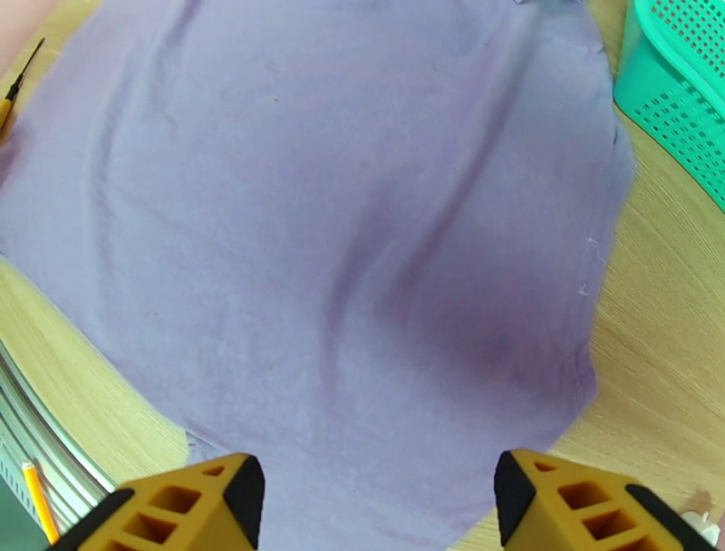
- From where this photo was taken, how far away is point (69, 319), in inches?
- 8.5 in.
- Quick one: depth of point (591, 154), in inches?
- 8.9 in.
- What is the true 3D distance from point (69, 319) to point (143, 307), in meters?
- 0.081 m.
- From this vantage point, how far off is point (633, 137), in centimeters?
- 22.9 cm.
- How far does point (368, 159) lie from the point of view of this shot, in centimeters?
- 22.4 cm.
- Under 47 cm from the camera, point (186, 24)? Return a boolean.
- True
